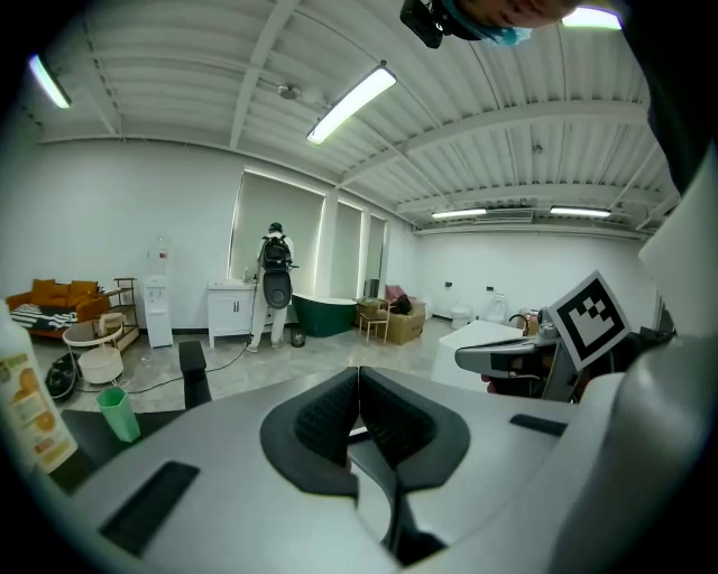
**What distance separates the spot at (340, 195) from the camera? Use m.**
roughly 3.62 meters

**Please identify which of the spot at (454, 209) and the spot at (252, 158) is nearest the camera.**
the spot at (252, 158)

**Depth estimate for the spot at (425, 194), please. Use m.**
roughly 3.60 meters

